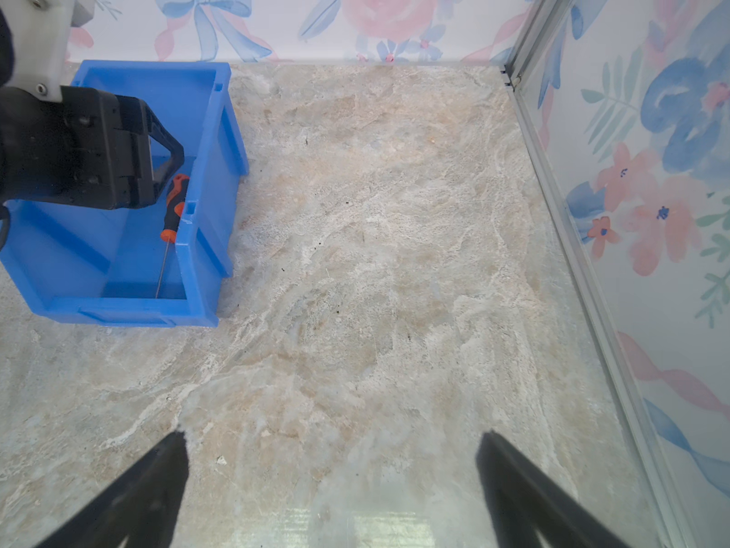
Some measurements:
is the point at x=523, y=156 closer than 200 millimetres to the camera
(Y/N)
N
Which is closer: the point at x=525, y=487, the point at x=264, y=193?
The point at x=525, y=487
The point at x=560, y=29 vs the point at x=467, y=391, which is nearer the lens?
The point at x=467, y=391
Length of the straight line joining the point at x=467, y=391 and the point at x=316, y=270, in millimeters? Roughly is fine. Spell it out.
One hundred ninety-four millimetres
